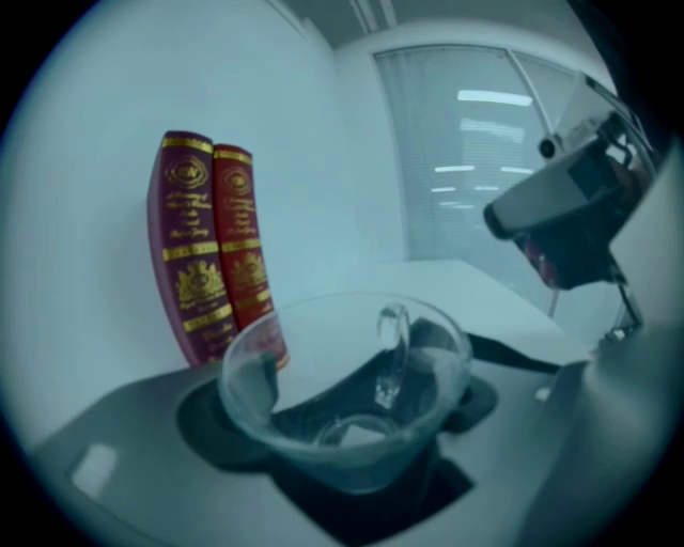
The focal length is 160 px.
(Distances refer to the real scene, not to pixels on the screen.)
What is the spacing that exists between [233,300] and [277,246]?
285 mm

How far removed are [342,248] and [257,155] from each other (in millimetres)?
512

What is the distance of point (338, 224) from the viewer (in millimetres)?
712

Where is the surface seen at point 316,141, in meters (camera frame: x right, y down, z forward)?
(-0.102, -0.533, 0.535)

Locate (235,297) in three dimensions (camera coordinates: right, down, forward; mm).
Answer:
(-104, 23, 140)

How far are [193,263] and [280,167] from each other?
0.413 m

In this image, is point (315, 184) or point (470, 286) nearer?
point (470, 286)

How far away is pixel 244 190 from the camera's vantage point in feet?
0.461

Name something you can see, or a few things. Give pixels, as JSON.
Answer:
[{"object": "cup", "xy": [347, 411]}]

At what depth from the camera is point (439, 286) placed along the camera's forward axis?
41.9 cm

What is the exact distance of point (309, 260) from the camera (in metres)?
0.523

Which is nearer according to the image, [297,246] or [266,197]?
[266,197]

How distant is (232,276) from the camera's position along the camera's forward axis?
0.137 metres

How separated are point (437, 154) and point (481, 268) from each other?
26.89 inches

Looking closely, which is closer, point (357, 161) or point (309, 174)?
point (309, 174)

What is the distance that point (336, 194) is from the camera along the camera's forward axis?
0.688 meters

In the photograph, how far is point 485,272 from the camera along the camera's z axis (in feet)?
2.426

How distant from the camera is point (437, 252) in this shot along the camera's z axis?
32.21 inches
